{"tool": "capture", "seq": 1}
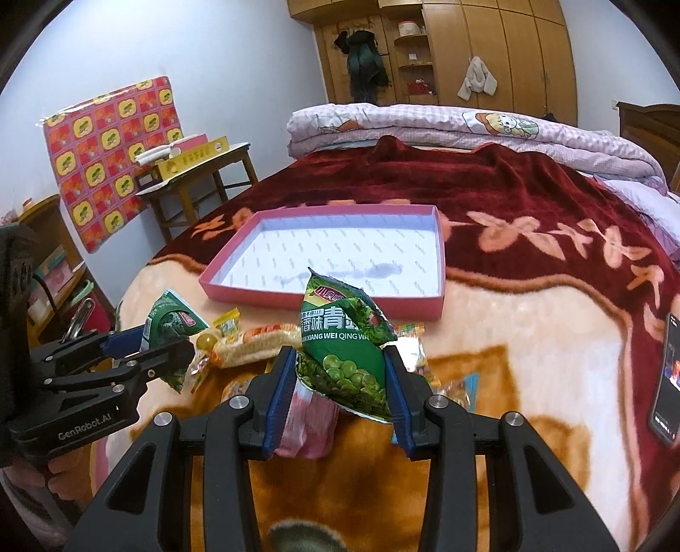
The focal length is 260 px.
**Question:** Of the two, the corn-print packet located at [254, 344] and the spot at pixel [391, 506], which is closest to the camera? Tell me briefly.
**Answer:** Should be the spot at pixel [391, 506].

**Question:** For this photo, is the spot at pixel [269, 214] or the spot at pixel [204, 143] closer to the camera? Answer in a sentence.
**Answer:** The spot at pixel [269, 214] is closest.

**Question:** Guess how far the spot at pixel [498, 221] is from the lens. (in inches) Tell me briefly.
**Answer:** Looks like 13.9 inches.

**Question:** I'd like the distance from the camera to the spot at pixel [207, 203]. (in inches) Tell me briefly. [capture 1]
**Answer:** Roughly 61.5 inches.

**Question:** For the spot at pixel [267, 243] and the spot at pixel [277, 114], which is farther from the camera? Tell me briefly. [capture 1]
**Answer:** The spot at pixel [277, 114].

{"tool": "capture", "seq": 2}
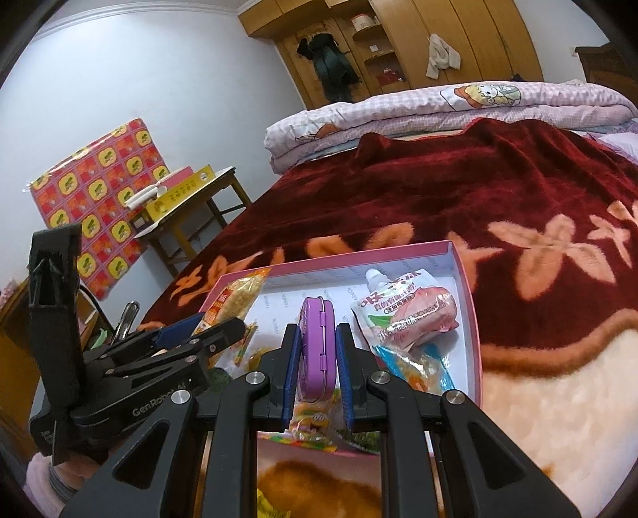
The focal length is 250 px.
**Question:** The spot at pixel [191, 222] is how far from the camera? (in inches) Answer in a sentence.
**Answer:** The camera is 58.5 inches from the spot at pixel [191, 222].

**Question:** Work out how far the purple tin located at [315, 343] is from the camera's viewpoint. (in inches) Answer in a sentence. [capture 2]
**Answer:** It's about 4.4 inches away.

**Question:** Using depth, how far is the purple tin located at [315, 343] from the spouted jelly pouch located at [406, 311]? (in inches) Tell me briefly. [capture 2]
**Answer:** About 3.3 inches, straight-line.

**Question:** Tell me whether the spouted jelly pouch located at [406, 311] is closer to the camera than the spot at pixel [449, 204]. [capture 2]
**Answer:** Yes.

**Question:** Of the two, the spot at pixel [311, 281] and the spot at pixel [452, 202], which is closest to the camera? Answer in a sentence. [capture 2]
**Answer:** The spot at pixel [311, 281] is closer to the camera.

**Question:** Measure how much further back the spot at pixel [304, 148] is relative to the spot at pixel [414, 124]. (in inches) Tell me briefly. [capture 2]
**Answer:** Just about 8.9 inches.

